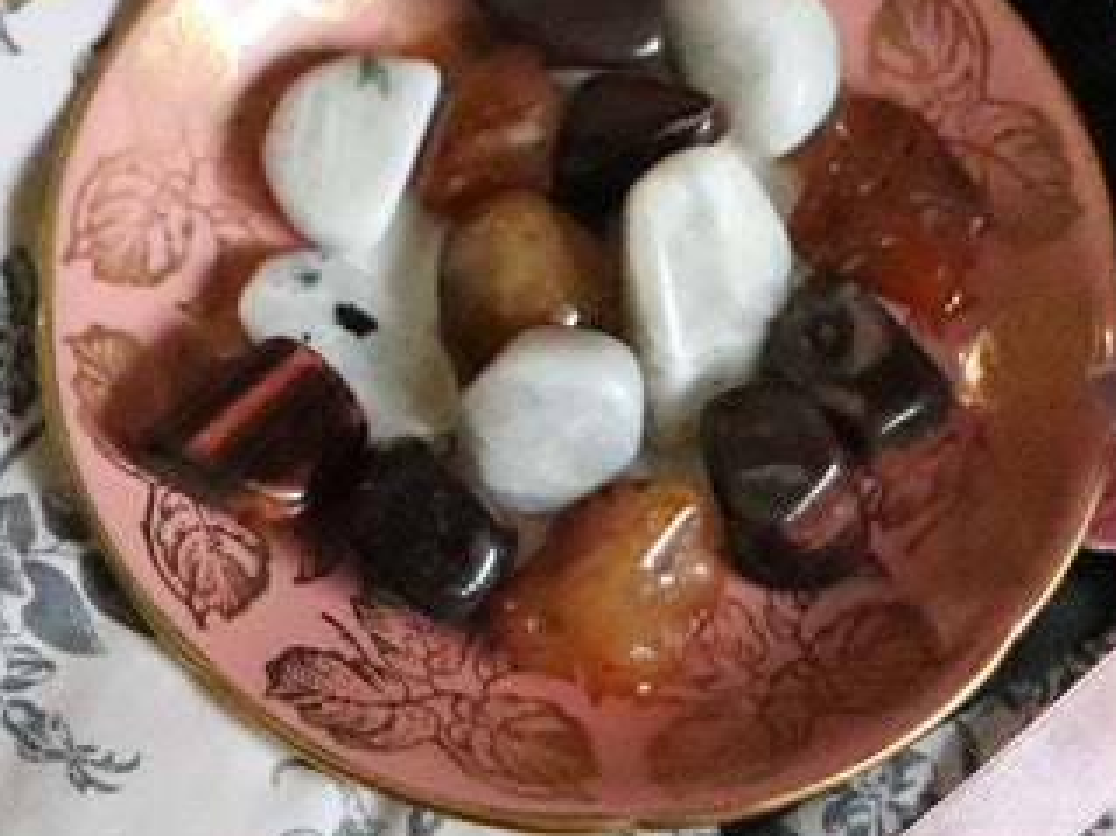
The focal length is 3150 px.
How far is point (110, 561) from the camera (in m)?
0.387
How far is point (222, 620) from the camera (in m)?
0.387
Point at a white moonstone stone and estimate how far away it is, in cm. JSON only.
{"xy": [697, 281], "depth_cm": 39.4}
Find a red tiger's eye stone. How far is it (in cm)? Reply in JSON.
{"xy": [260, 428], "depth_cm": 38.6}
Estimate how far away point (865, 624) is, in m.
0.394
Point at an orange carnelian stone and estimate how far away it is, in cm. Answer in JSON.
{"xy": [613, 589], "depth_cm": 38.1}
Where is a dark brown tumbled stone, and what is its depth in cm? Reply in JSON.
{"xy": [781, 487], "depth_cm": 38.3}
